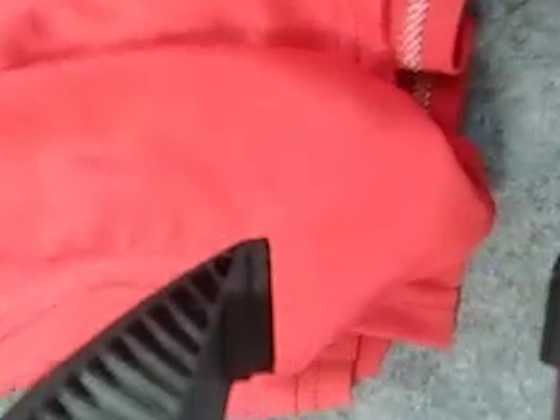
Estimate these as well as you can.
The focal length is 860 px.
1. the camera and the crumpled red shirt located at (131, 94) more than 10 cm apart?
Yes
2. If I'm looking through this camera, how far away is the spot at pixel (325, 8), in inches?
Roughly 9.3 in
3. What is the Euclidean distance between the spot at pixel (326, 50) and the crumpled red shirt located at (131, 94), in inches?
Roughly 2.2 in
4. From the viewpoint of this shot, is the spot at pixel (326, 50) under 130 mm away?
No
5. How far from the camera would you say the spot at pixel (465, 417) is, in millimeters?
Roughly 266 mm
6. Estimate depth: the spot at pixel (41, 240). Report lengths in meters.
Roughly 0.265 m
